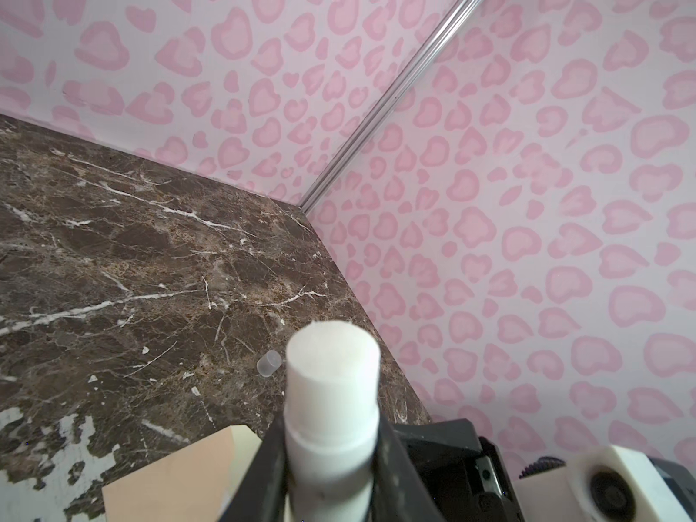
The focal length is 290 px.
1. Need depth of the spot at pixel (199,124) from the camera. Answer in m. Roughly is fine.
0.55 metres
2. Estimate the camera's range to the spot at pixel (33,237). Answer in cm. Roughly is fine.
29 centimetres
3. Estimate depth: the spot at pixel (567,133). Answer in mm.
614 millimetres
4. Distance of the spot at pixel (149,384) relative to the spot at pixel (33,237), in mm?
193 millimetres
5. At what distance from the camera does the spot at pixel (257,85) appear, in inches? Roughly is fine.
22 inches
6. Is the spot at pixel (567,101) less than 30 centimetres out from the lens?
no
